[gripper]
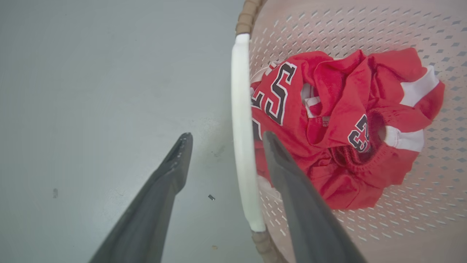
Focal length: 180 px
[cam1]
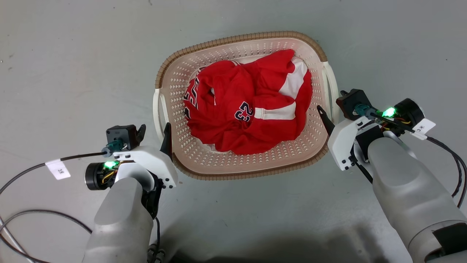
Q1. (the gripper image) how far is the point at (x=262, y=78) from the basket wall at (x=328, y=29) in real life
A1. About 9.1 cm, straight-line.

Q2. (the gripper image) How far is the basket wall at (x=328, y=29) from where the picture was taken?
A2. Around 20.0 cm.

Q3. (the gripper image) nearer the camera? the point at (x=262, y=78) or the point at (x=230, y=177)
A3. The point at (x=262, y=78), it seems.

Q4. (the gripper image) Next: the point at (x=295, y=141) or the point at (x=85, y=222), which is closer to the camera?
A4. the point at (x=295, y=141)

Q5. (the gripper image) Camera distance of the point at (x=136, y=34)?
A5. Approximately 30.1 cm.

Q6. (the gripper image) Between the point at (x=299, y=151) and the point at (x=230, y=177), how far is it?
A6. About 11.4 cm apart.

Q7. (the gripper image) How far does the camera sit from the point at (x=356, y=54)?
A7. Depth: 19.8 cm.

